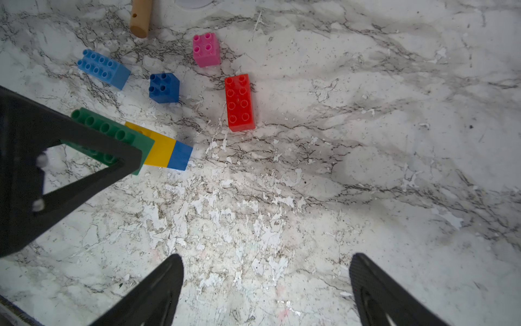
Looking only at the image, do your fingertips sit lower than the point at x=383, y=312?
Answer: No.
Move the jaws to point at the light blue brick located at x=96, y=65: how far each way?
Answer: Left: 24.3 cm and up: 8.7 cm.
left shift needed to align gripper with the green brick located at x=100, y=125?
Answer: Yes.
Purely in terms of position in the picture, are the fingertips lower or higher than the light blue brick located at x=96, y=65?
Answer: Lower.
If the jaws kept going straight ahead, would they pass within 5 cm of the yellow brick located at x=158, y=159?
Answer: No.
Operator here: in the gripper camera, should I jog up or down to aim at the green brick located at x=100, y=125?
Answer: Up.
